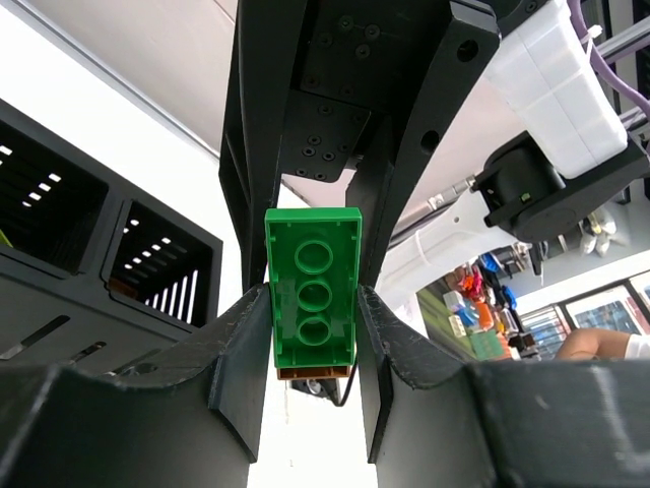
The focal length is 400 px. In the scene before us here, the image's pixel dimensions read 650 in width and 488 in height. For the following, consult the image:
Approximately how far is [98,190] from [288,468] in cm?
37.8

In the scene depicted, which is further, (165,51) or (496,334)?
(496,334)

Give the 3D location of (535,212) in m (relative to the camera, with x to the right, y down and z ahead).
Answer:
(0.196, -0.034, 0.373)

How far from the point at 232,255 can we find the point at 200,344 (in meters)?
0.479

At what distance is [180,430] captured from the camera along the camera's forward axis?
0.058 metres

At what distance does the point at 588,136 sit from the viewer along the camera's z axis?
0.308m

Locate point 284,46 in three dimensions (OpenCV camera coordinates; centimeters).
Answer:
(-1.3, -6.1, 11.8)

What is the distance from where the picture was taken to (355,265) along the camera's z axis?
13.5 cm

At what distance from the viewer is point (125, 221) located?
0.863 ft

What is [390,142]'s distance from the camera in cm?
15.2

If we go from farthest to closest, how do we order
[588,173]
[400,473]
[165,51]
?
[165,51]
[588,173]
[400,473]

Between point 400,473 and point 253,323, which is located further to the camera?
point 253,323

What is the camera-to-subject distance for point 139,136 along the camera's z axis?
505 mm

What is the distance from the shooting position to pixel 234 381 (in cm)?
8.7

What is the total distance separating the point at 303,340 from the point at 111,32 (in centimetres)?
56.1

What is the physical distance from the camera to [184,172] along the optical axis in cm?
55.1

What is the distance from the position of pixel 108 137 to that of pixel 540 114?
448 mm
